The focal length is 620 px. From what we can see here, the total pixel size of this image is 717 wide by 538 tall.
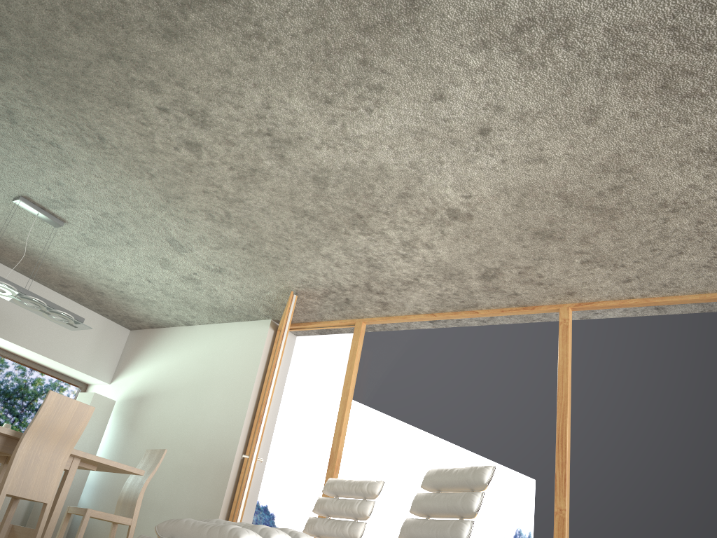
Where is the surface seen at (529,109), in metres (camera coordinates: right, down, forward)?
(0.84, -0.69, 3.05)

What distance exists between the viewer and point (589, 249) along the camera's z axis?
4.06m

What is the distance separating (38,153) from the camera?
424 cm

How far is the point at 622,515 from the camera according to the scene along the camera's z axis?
390cm

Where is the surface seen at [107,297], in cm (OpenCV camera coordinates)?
(-263, 49, 651)

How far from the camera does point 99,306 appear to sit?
6805mm

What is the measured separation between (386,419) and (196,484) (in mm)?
1926

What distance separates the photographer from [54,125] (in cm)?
391

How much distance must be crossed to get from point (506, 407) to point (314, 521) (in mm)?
1629

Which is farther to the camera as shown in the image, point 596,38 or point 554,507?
point 554,507

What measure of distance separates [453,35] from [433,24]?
0.10 m

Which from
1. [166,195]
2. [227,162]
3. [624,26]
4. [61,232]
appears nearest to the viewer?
[624,26]

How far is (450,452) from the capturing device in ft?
15.4

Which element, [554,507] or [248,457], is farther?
[248,457]

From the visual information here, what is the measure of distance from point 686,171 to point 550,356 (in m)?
1.88

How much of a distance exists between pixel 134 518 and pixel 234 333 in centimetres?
198

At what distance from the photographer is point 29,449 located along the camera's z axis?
153 inches

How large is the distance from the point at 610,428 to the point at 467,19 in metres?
2.95

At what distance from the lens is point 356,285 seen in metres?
5.17

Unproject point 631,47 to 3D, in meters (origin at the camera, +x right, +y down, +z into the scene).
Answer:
(1.16, -0.86, 2.63)

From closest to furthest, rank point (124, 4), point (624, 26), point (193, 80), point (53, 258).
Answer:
point (624, 26) → point (124, 4) → point (193, 80) → point (53, 258)

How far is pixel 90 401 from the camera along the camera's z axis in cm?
638

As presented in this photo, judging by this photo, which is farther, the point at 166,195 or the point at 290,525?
the point at 290,525
